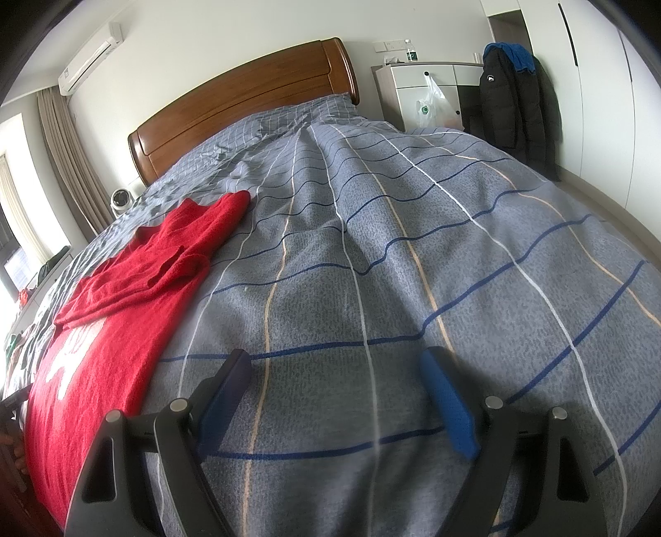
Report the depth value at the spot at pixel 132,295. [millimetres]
~186 millimetres
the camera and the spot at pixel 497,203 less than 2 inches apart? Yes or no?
No
